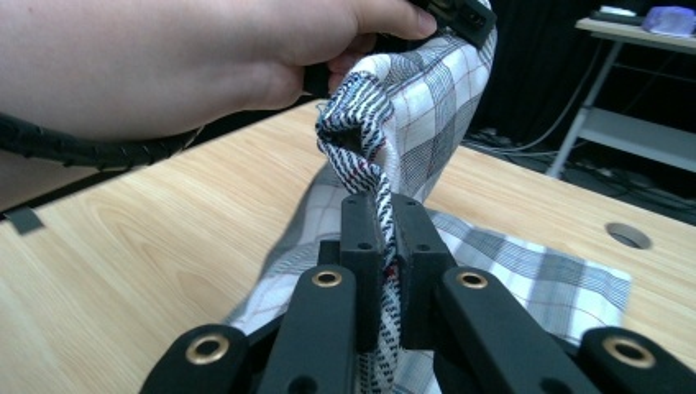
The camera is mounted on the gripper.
[request] Find the cloth. Give the pixel, then the depth in inches.
[reply] (542, 271), 14.2 inches
